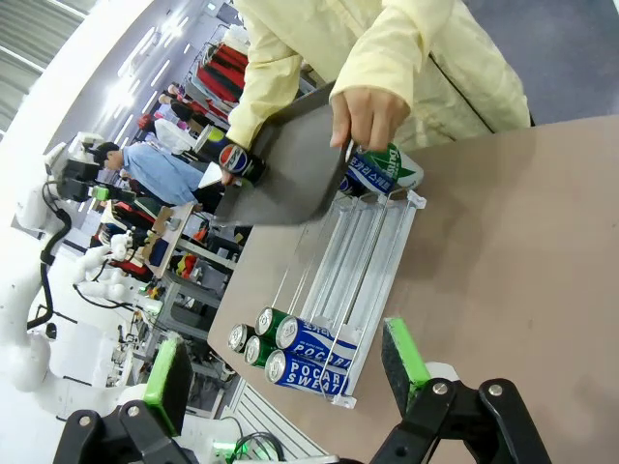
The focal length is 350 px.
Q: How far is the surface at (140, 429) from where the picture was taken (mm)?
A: 80 millimeters
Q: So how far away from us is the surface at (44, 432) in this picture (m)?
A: 1.84 meters
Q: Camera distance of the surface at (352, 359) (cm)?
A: 55 centimeters
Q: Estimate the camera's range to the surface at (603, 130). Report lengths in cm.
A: 35 centimeters
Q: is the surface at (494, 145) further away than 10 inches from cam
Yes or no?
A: Yes
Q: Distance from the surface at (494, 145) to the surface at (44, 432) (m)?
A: 3.14 meters
